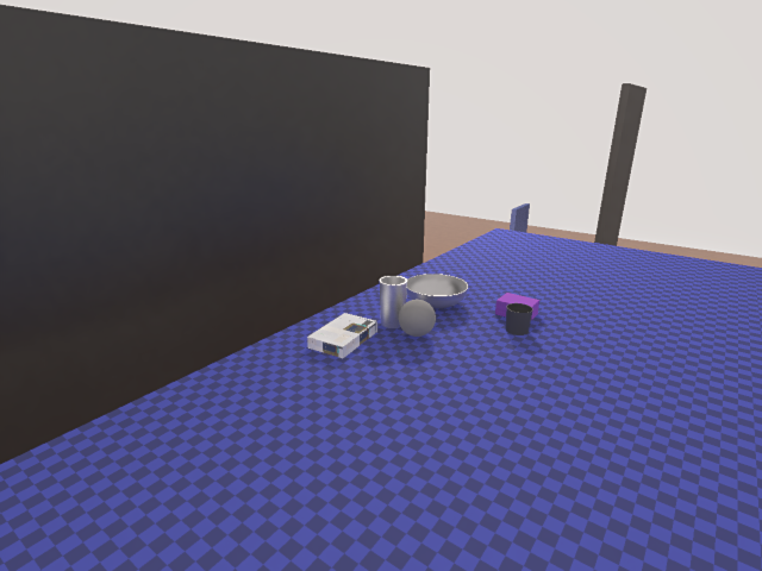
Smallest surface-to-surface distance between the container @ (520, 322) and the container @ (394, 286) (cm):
18.4 centimetres
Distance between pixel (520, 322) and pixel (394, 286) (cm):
23.5 centimetres
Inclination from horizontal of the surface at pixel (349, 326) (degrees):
0 deg
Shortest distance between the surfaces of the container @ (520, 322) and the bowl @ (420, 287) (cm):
9.7 centimetres
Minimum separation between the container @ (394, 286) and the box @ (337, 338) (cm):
2.4 centimetres
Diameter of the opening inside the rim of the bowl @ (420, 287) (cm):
12.7 centimetres
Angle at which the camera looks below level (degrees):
21 deg
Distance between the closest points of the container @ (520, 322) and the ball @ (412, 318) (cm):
13.3 centimetres
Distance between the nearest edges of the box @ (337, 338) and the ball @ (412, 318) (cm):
4.0 centimetres
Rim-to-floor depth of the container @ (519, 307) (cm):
4.2 centimetres
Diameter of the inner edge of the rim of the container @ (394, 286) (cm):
4.6 centimetres
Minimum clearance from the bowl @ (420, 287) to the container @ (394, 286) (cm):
4.1 centimetres
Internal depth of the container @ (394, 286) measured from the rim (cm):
8.5 centimetres
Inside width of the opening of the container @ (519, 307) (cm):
4.4 centimetres
